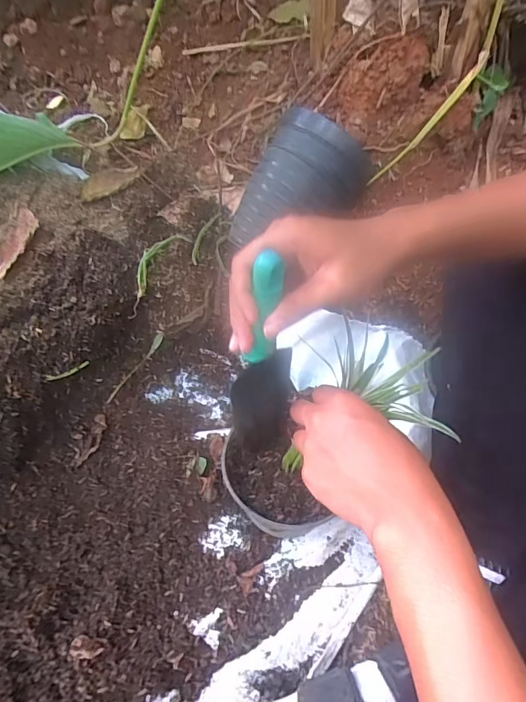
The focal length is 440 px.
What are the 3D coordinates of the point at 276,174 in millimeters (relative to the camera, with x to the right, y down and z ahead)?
(17, -224, 552)

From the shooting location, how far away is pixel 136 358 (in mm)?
576

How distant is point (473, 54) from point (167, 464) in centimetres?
66.7

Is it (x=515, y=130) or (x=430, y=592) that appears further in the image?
(x=515, y=130)

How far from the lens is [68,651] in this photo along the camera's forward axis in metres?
0.40

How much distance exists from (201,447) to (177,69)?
2.295 ft

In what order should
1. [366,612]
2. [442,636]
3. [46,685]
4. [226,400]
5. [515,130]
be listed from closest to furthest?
[442,636], [46,685], [366,612], [226,400], [515,130]

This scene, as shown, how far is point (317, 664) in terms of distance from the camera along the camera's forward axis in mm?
417

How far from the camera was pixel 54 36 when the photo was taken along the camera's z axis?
2.726 ft

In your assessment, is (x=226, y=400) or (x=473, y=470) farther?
(x=226, y=400)

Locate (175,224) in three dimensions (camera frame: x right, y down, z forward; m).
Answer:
(-0.132, -0.190, 0.658)

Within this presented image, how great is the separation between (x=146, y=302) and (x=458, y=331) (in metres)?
0.38

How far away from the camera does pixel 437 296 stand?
63.0cm

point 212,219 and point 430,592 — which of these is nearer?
point 430,592

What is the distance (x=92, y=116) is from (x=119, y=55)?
0.540 ft

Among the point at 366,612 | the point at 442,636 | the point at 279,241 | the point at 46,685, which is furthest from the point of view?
the point at 366,612

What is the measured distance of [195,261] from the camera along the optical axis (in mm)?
618

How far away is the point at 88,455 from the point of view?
0.50m

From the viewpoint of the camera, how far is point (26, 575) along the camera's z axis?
0.44 metres

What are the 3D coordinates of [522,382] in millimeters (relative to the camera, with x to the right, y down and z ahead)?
(244, 30, 411)

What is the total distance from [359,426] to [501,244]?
18.6 cm

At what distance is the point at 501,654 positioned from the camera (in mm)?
225

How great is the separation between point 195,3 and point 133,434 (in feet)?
2.59
